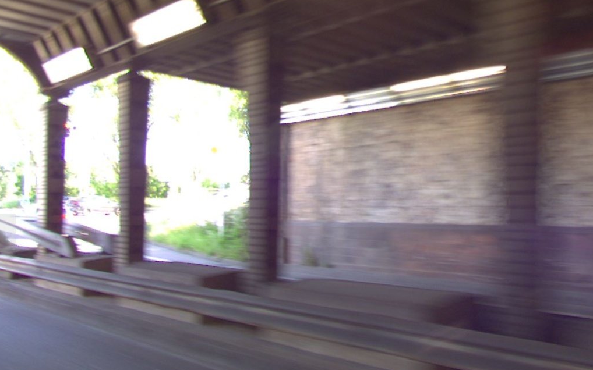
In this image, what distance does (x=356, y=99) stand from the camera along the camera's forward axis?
13.8 m

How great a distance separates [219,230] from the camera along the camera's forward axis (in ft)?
67.0

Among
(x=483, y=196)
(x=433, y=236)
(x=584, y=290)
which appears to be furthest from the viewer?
(x=433, y=236)

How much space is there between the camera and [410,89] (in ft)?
41.1

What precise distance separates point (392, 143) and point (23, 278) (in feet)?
26.0

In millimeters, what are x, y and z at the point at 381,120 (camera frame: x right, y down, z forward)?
(2078, -1505, 13868)

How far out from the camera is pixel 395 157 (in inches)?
529

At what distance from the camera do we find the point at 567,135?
10.2 metres

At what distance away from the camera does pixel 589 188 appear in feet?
32.4

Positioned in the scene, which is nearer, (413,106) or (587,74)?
(587,74)

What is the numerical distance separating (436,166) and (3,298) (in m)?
8.62

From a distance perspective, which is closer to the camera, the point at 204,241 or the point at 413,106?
the point at 413,106

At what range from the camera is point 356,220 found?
14.3 m

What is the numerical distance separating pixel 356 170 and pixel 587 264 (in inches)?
243

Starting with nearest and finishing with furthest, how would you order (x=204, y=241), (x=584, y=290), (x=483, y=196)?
1. (x=584, y=290)
2. (x=483, y=196)
3. (x=204, y=241)

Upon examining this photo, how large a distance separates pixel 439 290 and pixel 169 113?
69.8 meters

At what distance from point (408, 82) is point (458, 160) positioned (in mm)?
2365

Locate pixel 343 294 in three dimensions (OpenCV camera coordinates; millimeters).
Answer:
(1017, 2200, 11973)

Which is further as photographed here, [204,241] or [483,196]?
[204,241]

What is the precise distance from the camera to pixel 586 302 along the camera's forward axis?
9.52 m

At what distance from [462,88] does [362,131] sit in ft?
10.9

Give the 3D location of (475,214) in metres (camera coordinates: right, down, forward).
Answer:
(3.73, 0.59, 11.69)

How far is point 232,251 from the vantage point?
18100 mm
